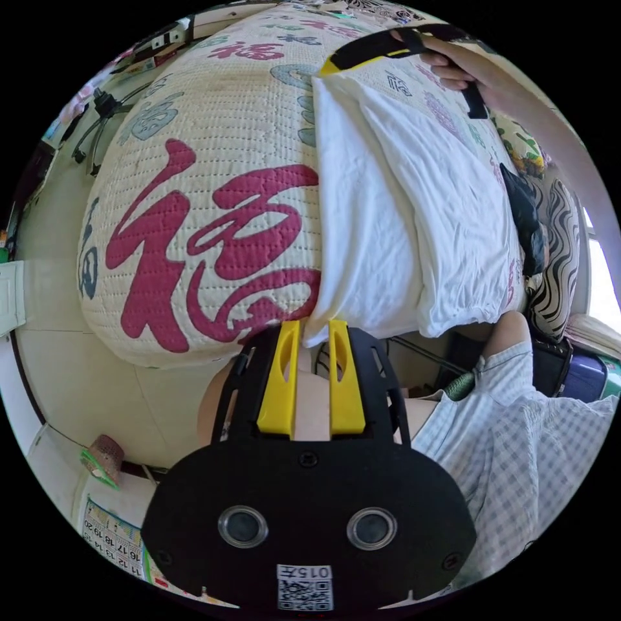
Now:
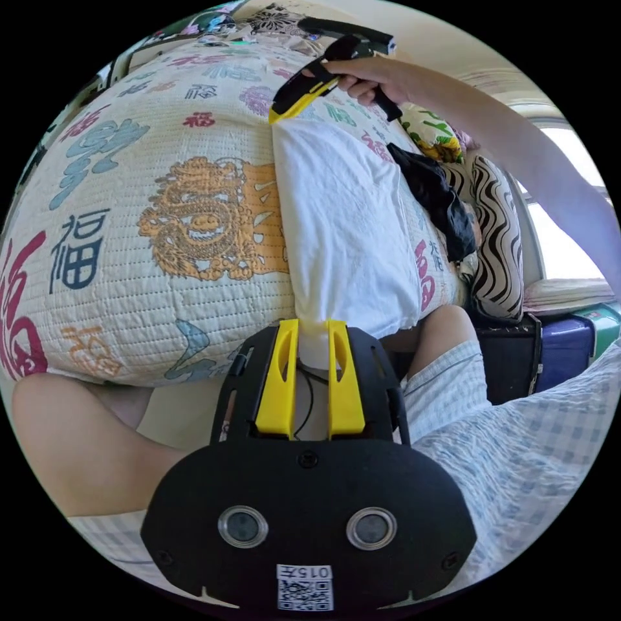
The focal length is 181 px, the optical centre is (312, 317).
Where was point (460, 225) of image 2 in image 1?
[537, 248]
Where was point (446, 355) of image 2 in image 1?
[510, 347]
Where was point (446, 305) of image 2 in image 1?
[513, 310]
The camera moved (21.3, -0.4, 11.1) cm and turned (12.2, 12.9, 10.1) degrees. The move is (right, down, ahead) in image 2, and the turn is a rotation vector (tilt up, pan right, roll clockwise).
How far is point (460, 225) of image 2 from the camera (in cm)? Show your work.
In image 1: (537, 248)
Lens distortion: too large to triangulate
Estimated depth ~ 42.4 cm
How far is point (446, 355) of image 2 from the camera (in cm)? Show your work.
In image 1: (510, 347)
Lens distortion: too large to triangulate
Estimated depth ~ 29.2 cm
